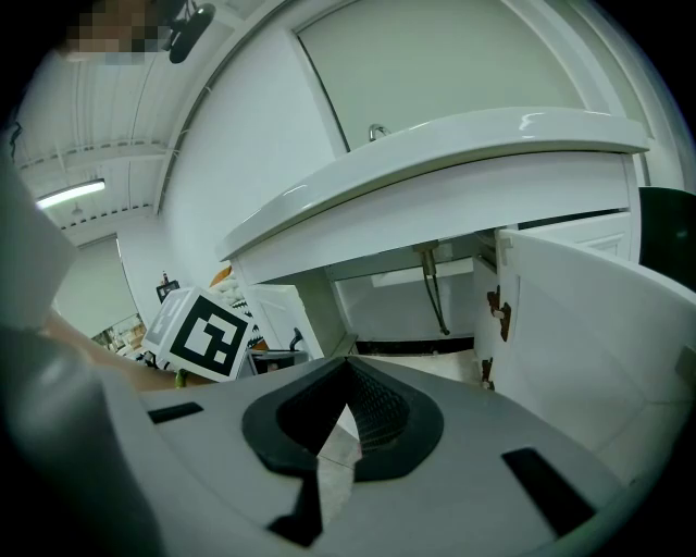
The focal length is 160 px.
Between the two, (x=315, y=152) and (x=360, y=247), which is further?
(x=315, y=152)

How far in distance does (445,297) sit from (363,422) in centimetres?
68.8

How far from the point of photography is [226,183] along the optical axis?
39.76 inches

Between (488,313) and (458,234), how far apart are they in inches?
8.75

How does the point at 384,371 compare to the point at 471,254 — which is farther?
the point at 471,254

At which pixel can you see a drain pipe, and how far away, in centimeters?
(432, 282), 62.1 centimeters

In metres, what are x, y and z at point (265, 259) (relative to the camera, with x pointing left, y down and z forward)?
(0.190, -0.041, 0.360)

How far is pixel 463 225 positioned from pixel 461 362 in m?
0.494

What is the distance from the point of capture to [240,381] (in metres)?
0.065

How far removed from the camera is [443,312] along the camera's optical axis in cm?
66.0

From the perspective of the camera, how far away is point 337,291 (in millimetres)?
861

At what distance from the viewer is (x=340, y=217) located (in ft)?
0.839

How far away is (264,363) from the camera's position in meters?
0.156

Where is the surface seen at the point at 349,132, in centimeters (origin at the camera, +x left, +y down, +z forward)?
(-1.4, -80.9, 73.9)

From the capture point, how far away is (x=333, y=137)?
672mm

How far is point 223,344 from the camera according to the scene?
11.2cm

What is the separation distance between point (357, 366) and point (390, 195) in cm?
21.8

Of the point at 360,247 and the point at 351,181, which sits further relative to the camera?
the point at 360,247
